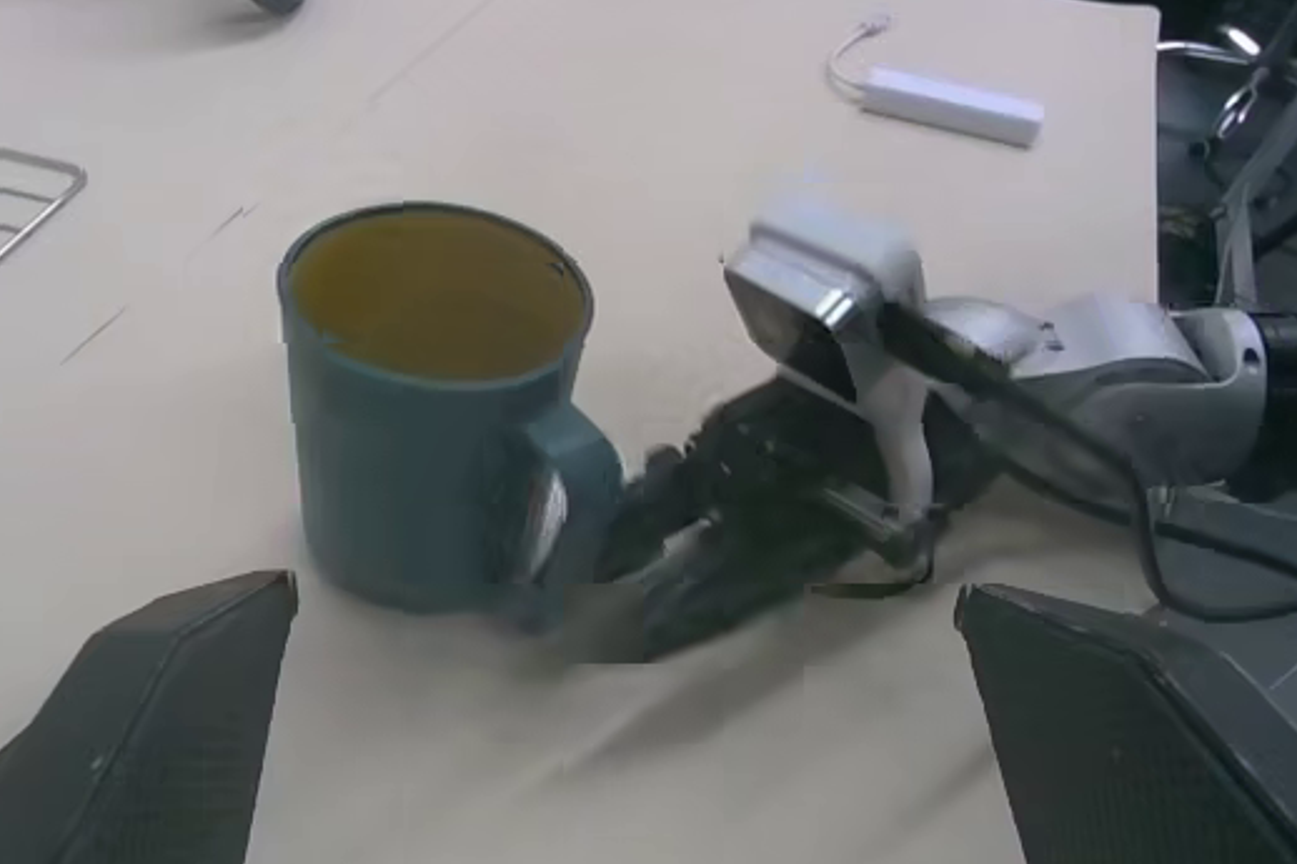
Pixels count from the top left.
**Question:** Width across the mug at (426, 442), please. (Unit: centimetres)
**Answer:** I'd estimate 7.7 cm.

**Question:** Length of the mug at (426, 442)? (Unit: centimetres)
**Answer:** close to 11.9 cm

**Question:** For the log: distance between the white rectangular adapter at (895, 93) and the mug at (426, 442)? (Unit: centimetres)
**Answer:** Estimated: 43.2 cm.

